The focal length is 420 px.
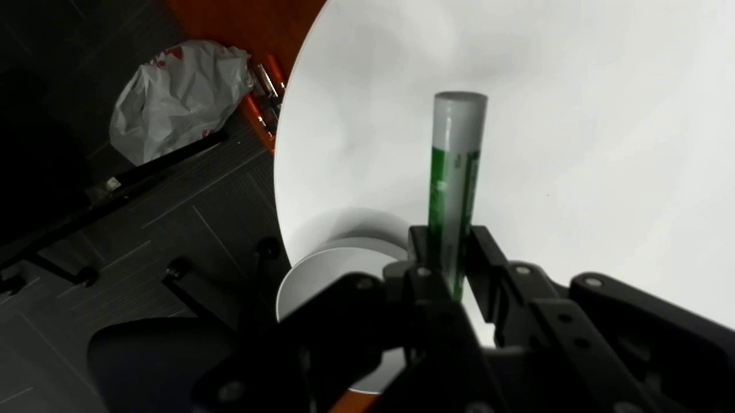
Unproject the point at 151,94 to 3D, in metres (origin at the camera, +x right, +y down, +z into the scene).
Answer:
(-0.494, -0.255, 0.950)

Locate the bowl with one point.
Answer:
(327, 272)

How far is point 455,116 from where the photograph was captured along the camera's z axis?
0.439 ft

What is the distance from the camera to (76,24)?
1242 mm

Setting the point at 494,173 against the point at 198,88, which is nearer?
the point at 494,173

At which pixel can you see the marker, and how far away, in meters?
(457, 132), 0.136 meters

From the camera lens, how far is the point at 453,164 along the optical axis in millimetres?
141

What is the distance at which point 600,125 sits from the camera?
0.351m

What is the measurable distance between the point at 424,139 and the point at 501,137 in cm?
6.8

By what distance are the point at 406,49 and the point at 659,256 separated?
0.969 ft

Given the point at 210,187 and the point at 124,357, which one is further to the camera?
the point at 210,187

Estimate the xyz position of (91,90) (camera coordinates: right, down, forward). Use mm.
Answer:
(-874, -369, 1320)

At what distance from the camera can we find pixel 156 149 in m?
1.095

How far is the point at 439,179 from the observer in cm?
14.6

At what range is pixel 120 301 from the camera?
1.655m

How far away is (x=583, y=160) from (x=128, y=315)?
1.806 meters

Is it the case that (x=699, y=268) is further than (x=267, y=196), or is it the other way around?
(x=267, y=196)

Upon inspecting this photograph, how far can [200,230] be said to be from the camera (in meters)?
1.445

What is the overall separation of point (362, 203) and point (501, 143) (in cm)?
14.5
